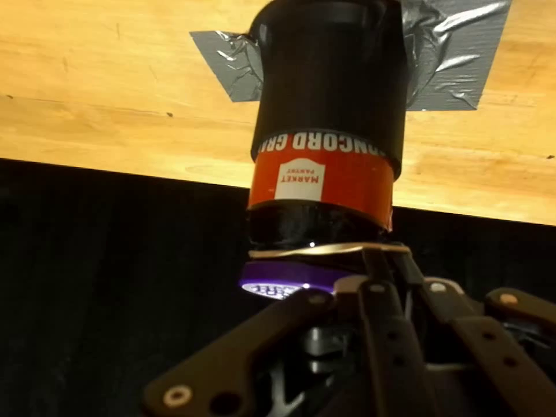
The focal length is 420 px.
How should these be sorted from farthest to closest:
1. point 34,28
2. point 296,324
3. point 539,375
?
point 34,28 → point 296,324 → point 539,375

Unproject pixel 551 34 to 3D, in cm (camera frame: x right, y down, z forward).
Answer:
(13.3, -8.5, 19.9)

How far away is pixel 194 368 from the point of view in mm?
93

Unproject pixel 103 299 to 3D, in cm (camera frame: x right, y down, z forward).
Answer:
(-29.0, 15.1, 73.0)

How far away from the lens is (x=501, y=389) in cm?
7.7

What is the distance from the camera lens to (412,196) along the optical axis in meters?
0.42

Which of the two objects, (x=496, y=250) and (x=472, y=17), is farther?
(x=496, y=250)

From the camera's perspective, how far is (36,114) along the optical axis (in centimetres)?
39.0

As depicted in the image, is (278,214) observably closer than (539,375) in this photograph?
No

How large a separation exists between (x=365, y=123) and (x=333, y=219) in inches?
1.92

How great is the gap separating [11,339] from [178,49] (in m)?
0.68

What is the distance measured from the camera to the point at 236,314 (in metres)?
0.70

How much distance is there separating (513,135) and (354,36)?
0.525 feet

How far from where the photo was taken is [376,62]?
0.20m

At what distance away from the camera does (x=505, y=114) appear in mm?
268

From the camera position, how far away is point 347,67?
0.651 ft

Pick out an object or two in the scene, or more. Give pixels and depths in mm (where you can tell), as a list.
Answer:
- tan rubber band (305, 252)
- orange-red label (342, 185): 183 mm
- black holder (332, 81): 196 mm

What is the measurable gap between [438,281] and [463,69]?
0.15m
